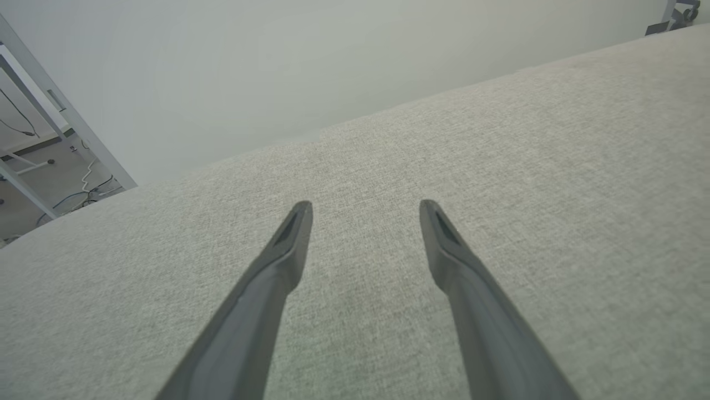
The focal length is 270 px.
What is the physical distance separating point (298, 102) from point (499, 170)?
0.42 metres

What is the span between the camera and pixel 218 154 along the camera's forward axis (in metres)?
0.53

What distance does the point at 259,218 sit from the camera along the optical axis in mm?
174

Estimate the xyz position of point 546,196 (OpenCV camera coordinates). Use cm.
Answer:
(9.9, 0.3, 13.6)

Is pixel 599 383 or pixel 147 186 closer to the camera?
pixel 599 383

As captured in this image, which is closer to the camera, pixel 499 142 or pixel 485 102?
pixel 499 142

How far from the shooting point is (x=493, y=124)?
20.5cm

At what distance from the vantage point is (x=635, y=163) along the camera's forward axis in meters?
0.14

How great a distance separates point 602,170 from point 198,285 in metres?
0.23

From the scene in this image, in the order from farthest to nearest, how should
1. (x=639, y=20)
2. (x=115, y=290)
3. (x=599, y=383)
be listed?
(x=639, y=20), (x=115, y=290), (x=599, y=383)

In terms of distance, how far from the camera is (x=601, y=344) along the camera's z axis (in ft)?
0.28

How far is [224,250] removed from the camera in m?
0.16

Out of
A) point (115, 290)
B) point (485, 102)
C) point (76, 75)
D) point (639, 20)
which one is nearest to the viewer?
point (115, 290)

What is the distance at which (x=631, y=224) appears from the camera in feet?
0.37

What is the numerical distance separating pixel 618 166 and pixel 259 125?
50.7 cm

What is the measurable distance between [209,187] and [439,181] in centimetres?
18.6

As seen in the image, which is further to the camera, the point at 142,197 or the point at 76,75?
the point at 76,75

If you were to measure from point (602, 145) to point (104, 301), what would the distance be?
0.31 meters

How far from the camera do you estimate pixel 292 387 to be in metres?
0.10

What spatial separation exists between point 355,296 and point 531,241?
0.08m

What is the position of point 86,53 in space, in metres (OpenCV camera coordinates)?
(-0.414, -0.213, 0.394)

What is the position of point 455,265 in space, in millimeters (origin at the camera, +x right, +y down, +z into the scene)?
(28, 21, 75)

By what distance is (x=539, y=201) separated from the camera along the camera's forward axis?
135 mm
